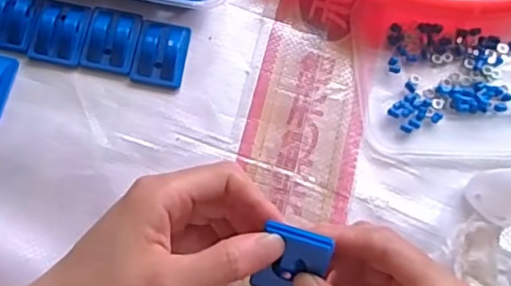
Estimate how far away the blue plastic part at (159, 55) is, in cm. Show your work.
Endpoints: (166, 24), (153, 87)
Real size ≈ 4.3 cm
Size in the image = √((166 - 153)² + (87 - 24)²) = 64 px
Focal length ≈ 580 px
Depth = focal length × real size / size in the image = 580 × 4.3 / 64 = 39.0 cm
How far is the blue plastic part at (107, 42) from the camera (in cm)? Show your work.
Endpoints: (117, 11), (103, 72)
Real size ≈ 4.2 cm
Size in the image = √((117 - 103)² + (72 - 11)²) = 63 px
Depth = focal length × real size / size in the image = 580 × 4.2 / 63 = 38.7 cm
